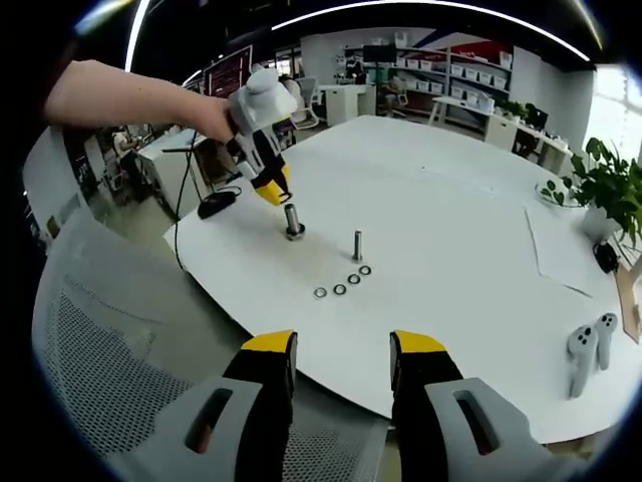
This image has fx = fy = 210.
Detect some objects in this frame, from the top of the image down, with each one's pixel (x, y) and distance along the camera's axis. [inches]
- white office chair: [308, 85]; 75.7 in
- white desk: [344, 102]; 117.7 in
- black computer mouse: [216, 202]; 18.4 in
- white desk: [410, 226]; 15.3 in
- metal bolt: [295, 230]; 14.8 in
- metal bolt: [357, 255]; 13.1 in

